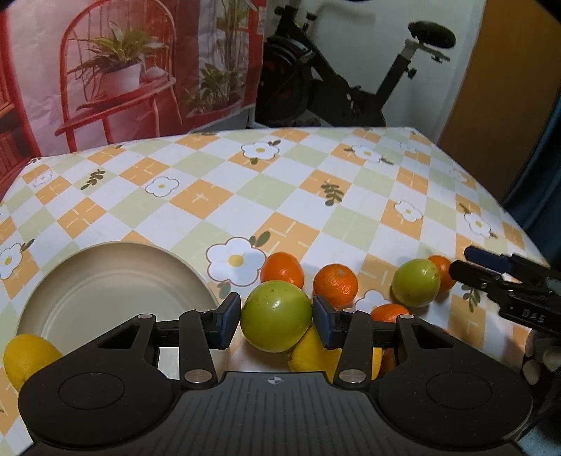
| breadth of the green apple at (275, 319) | 4 centimeters |
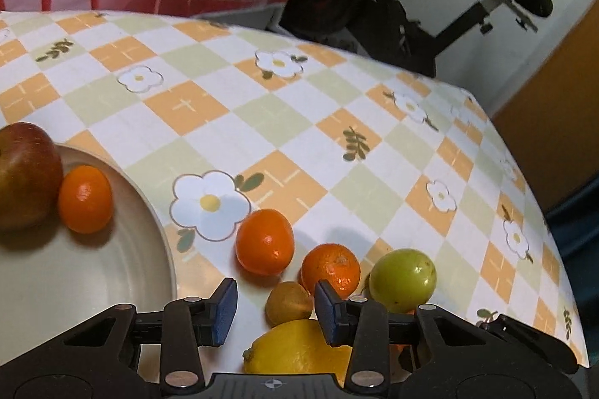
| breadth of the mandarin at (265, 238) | 4 centimeters |
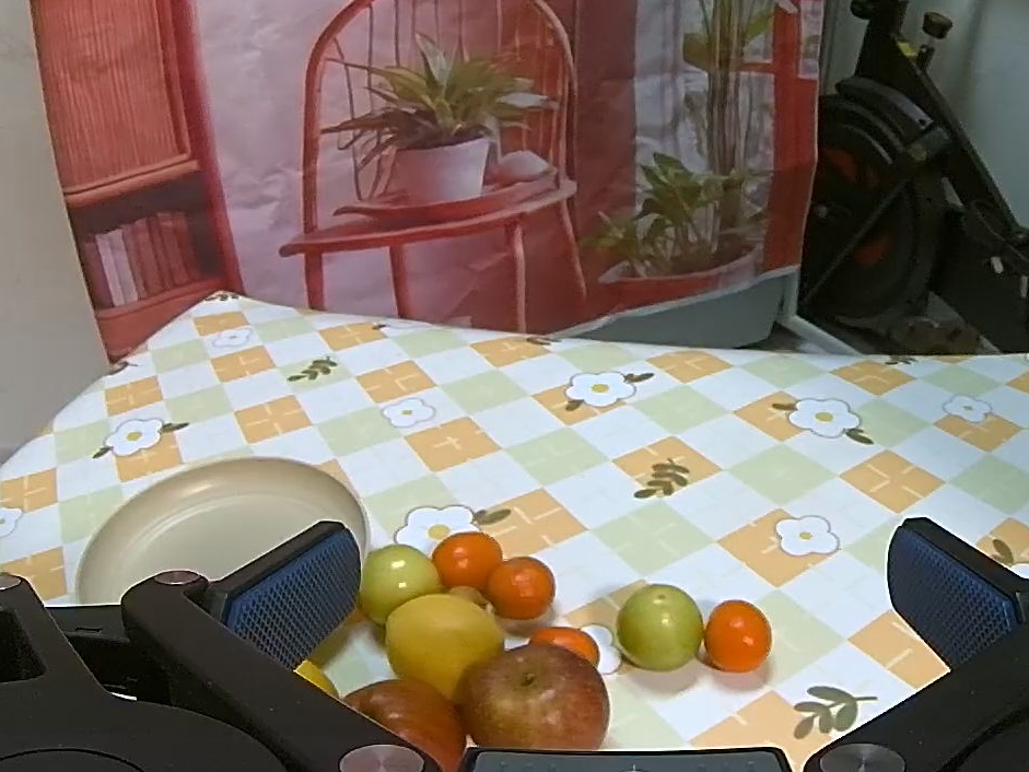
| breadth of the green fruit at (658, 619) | 4 centimeters |
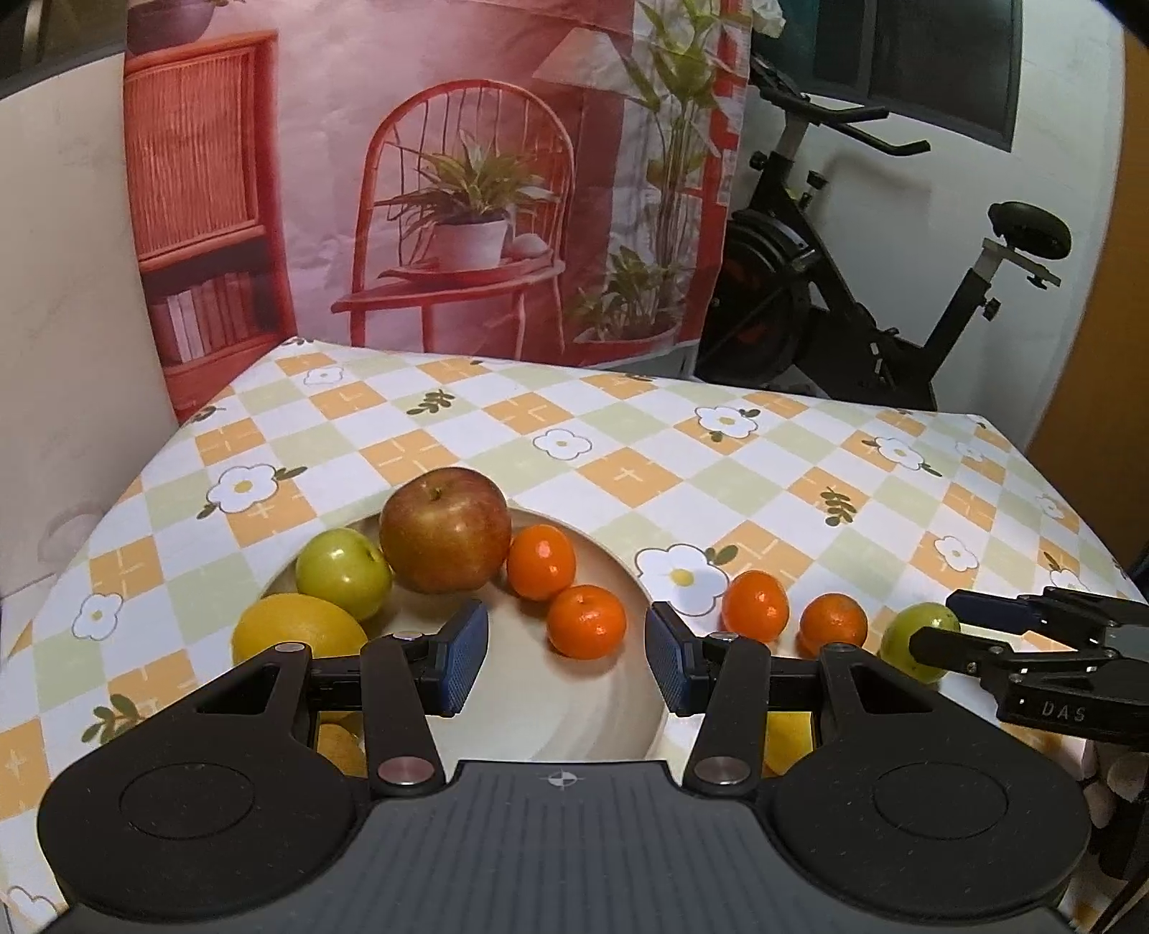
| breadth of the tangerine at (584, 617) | 4 centimeters |
